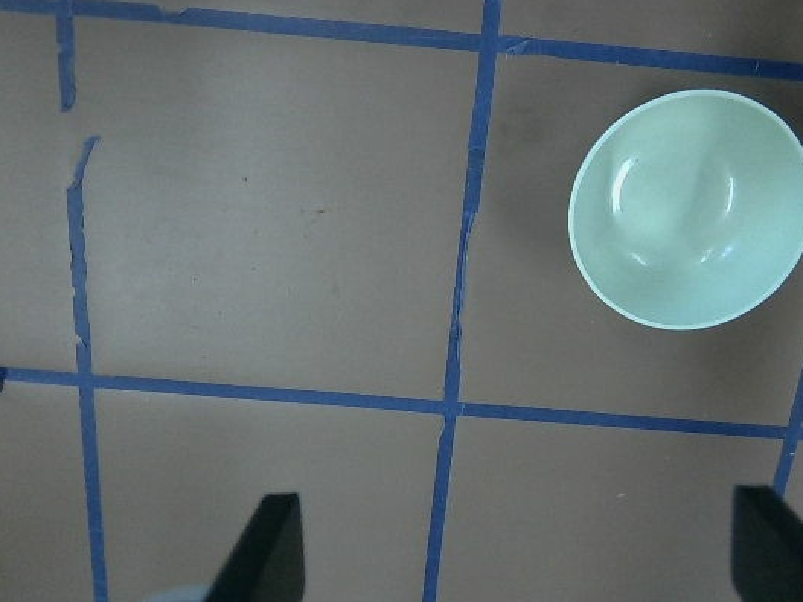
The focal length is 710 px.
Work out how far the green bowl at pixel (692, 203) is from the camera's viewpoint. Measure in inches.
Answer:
The camera is 17.3 inches from the green bowl.
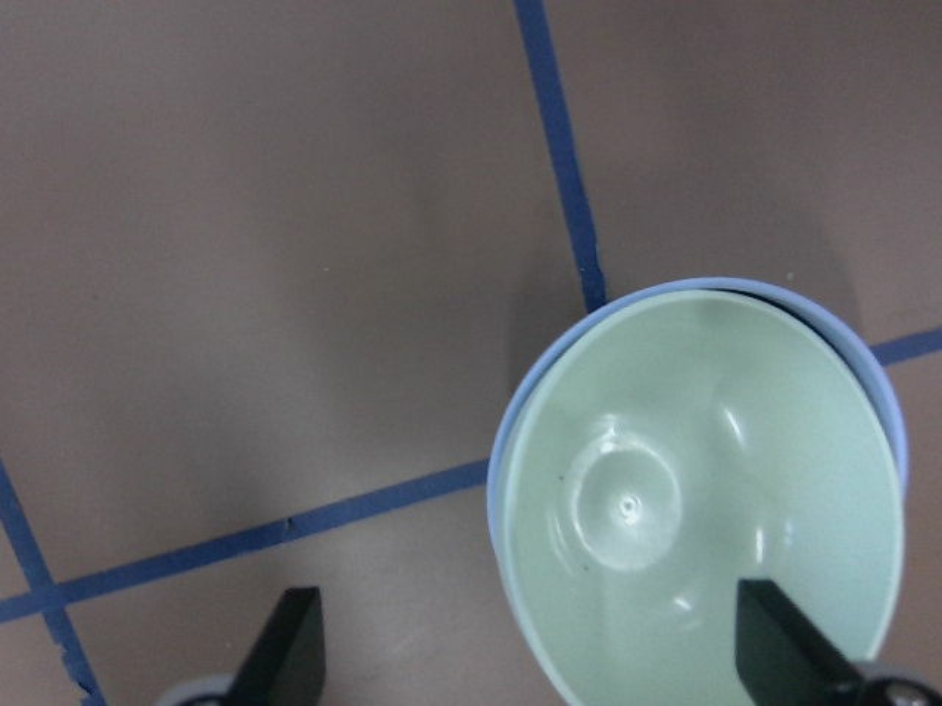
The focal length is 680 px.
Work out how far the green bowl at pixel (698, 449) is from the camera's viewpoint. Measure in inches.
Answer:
The camera is 10.4 inches from the green bowl.
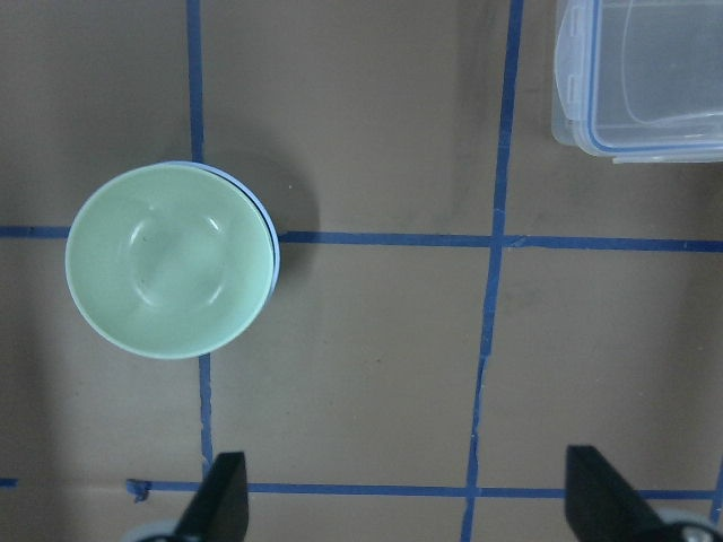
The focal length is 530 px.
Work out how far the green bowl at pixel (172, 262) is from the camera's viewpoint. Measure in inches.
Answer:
The camera is 16.7 inches from the green bowl.
